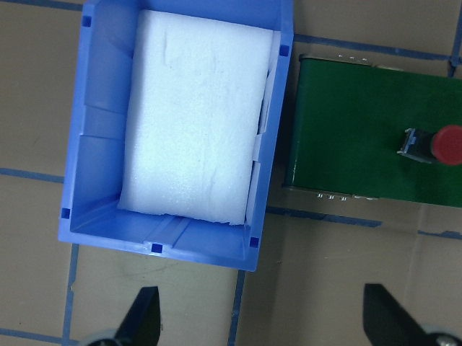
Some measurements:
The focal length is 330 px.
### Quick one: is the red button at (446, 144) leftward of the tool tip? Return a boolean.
False

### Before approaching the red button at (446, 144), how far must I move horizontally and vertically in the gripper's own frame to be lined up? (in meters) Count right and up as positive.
[0.190, 0.067]

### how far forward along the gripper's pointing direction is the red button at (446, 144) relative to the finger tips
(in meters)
0.168

